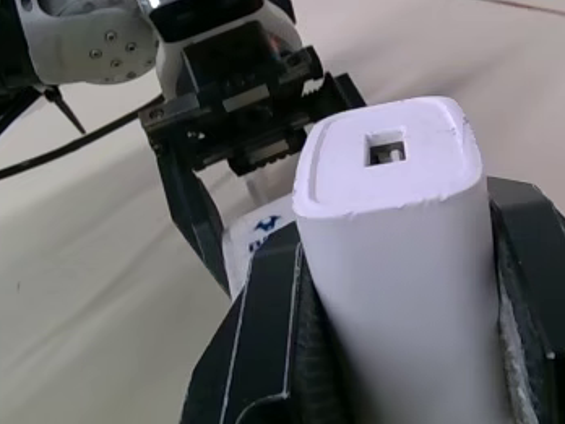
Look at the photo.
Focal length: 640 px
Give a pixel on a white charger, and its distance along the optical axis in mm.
x=406, y=289, 69 mm
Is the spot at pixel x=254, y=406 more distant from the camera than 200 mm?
No
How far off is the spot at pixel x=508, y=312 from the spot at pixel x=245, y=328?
28 mm
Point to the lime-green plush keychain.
No lime-green plush keychain in view
